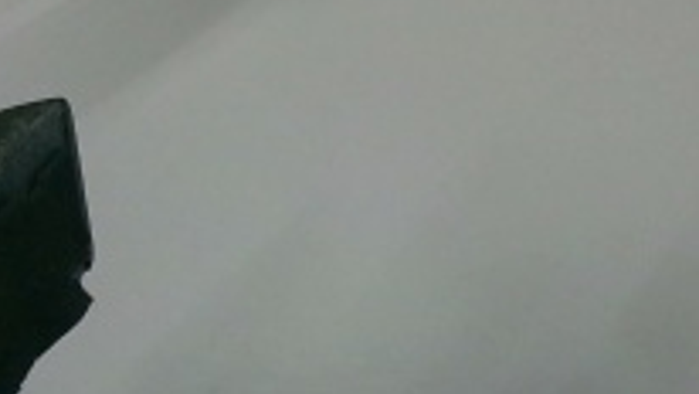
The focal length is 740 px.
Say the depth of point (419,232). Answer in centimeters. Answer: The depth is 16.7 cm.
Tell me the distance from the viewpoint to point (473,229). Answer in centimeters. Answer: The camera is 16.4 cm from point (473,229).
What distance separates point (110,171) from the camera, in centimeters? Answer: About 20.5 cm from the camera.
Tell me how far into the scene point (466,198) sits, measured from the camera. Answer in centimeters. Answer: 17.1 cm, roughly.
